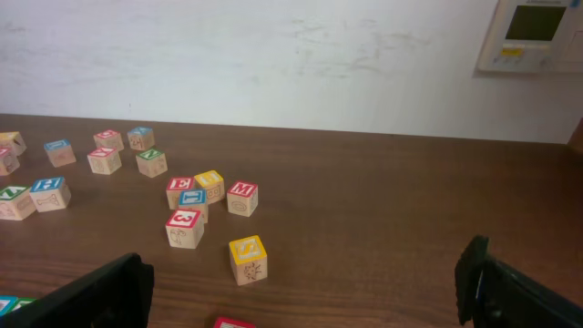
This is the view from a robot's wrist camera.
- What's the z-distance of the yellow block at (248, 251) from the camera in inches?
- It's 11.2 in away.
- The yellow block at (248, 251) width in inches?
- That'd be about 1.2 in.
